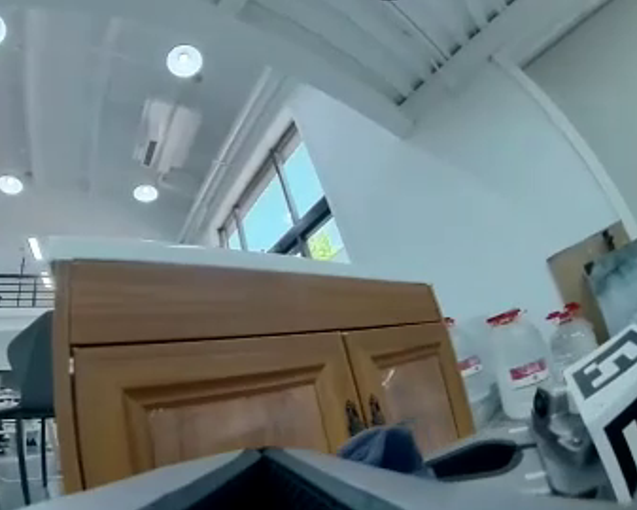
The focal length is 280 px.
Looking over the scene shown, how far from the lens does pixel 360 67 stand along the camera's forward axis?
2389 millimetres

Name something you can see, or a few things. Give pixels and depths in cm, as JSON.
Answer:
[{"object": "cabinet", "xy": [210, 384], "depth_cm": 20.6}]

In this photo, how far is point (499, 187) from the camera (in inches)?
89.56

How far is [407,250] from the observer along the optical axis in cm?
285.6

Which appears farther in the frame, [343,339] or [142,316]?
[343,339]

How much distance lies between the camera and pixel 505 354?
1295mm

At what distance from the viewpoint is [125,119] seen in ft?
15.293

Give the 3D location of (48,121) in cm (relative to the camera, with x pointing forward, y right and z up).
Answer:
(396.2, -504.5, 297.4)

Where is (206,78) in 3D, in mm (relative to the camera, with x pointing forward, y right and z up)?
(4464, -1767, 3158)

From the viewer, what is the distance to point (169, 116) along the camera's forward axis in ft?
14.902

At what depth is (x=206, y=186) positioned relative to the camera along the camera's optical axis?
580.3 cm

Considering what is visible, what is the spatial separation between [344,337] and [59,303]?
294 millimetres

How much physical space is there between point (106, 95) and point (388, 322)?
20.322ft

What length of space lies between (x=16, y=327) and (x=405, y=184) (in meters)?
7.112

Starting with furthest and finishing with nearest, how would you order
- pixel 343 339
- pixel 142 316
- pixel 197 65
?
1. pixel 197 65
2. pixel 343 339
3. pixel 142 316

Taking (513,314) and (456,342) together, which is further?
(456,342)

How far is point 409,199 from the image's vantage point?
289.1 centimetres

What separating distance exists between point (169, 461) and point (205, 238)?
23.822ft
